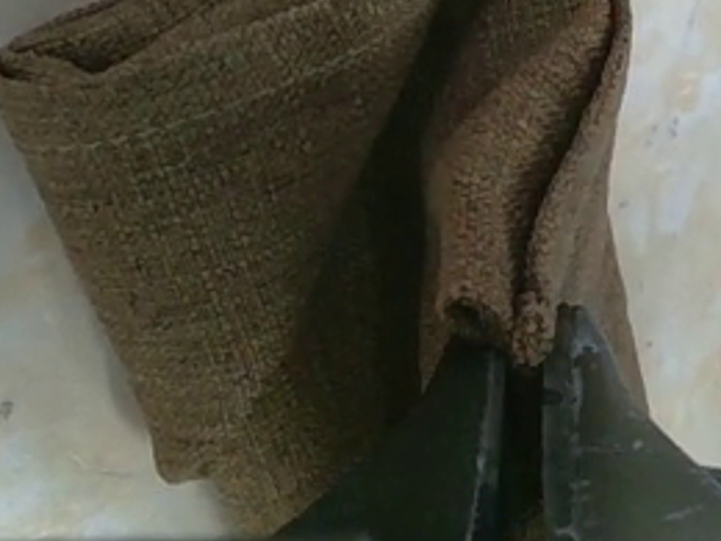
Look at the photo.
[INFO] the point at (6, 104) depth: 144 millimeters
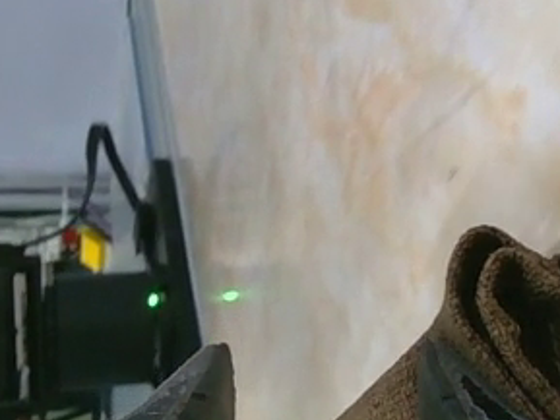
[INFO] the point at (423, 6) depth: 175 millimeters
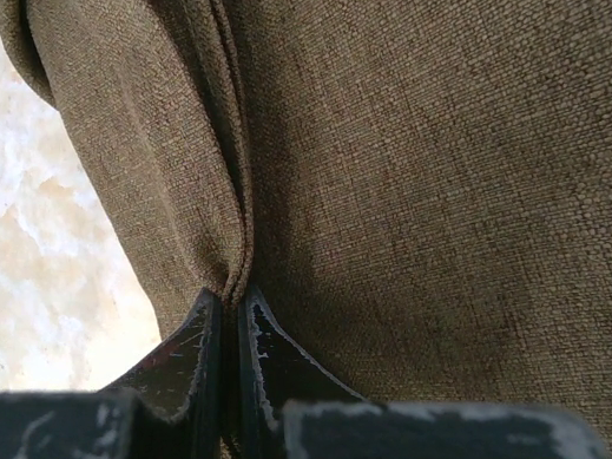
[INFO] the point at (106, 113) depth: 153 millimeters
